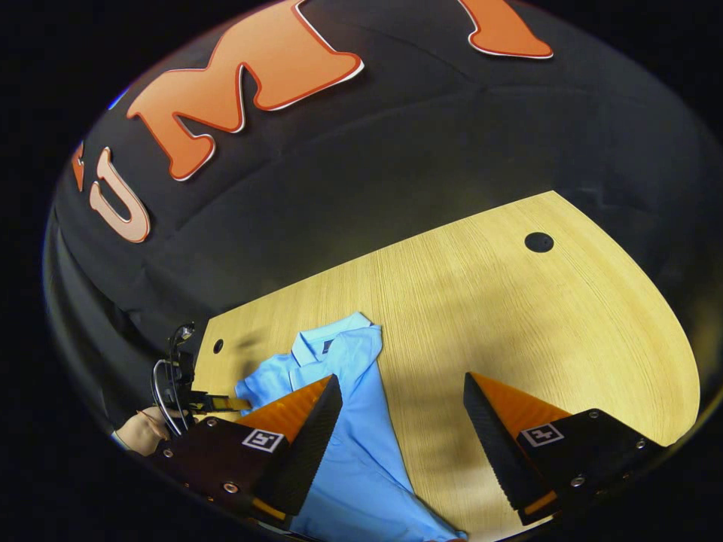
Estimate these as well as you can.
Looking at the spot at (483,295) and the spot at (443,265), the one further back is the spot at (443,265).
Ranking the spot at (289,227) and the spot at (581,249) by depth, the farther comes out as the spot at (289,227).
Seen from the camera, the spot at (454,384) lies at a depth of 26.5 cm.
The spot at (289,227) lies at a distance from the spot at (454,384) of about 42.8 cm.
